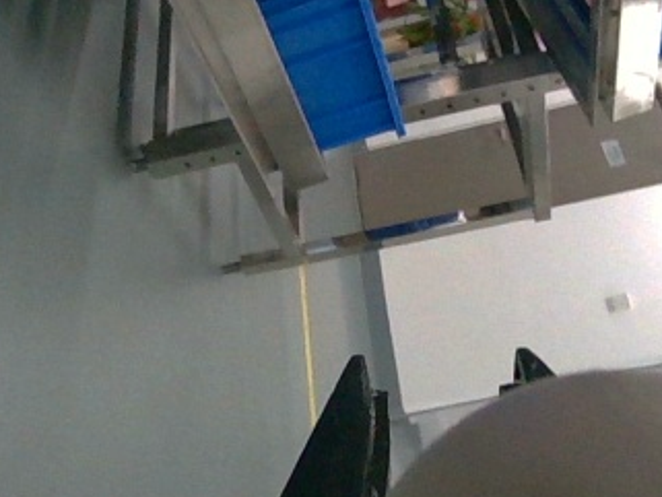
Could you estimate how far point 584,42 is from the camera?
1.37 meters

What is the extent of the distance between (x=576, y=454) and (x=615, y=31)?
1231mm

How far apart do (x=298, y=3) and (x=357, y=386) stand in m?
1.06

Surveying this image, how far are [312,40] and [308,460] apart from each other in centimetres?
112.3

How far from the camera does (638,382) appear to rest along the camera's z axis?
0.08 m

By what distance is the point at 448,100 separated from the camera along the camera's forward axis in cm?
146.1

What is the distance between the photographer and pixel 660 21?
118.4cm

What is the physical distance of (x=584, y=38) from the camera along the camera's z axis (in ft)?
4.49

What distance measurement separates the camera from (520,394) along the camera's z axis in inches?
3.24

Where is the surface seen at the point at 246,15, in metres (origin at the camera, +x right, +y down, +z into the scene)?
(-0.111, -0.307, 1.071)

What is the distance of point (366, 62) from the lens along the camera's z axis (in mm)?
1226

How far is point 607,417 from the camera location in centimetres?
7.6

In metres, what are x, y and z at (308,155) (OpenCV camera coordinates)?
(-0.037, -0.154, 1.360)

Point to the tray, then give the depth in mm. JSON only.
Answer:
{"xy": [324, 36], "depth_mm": 1162}
